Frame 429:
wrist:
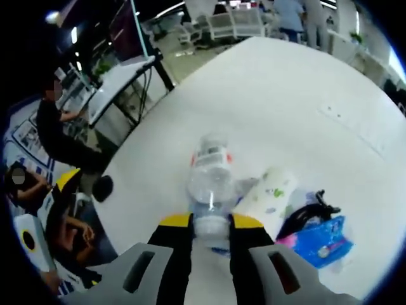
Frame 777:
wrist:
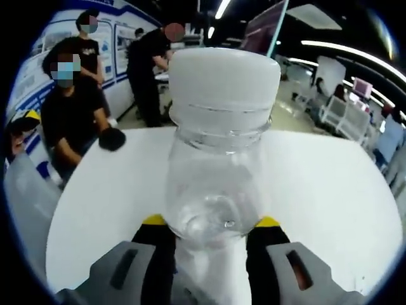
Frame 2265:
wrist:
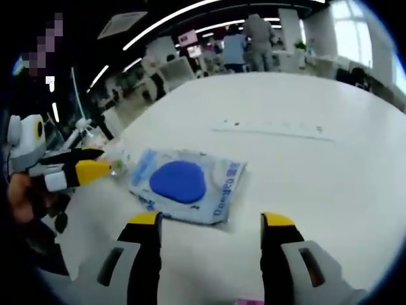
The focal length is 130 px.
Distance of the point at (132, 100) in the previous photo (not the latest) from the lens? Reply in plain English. The point at (132, 100) in the previous photo (not the latest) sits 242.8 cm from the camera.
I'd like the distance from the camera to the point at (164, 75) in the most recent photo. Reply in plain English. The camera is separated from the point at (164, 75) in the most recent photo by 161.7 cm.
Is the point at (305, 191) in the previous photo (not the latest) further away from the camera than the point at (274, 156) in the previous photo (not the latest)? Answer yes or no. No
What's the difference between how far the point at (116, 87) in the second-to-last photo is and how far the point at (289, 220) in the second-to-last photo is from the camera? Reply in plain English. Subtracting the depth of the point at (289, 220) in the second-to-last photo from that of the point at (116, 87) in the second-to-last photo gives 162.4 cm.
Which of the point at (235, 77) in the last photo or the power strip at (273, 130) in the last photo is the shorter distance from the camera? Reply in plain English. Of the point at (235, 77) in the last photo and the power strip at (273, 130) in the last photo, the shallower in depth is the power strip at (273, 130) in the last photo.
